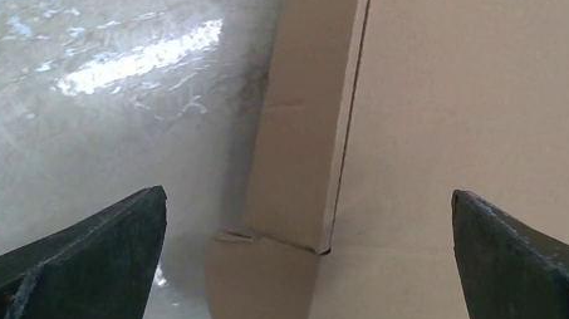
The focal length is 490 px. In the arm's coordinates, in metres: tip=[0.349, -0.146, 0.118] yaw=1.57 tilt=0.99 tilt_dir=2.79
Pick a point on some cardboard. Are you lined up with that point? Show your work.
Cardboard: pixel (460, 48)
Where the gripper would land if it went straight down: (248, 187)
Gap right in the picture ≈ 0.082 m
Gap up in the picture ≈ 0.058 m
Picture right, in the arm's axes = (cos(yaw), sin(yaw)) = (cos(1.57), sin(1.57)) = (0.001, 1.000)
Picture up, in the arm's axes = (-sin(yaw), cos(yaw)) = (-1.000, 0.001)
Move = gap right × picture right + gap up × picture up = 0.082 × (0.001, 1.000) + 0.058 × (-1.000, 0.001) = (-0.058, 0.082) m
New position = tip + move = (0.349, -0.146) + (-0.058, 0.082) = (0.291, -0.064) m
Length of the move = √((-0.058)² + 0.082²) = 0.100 m
Lined up (within 0.02 m)? 0.100 ≥ 0.02, so no
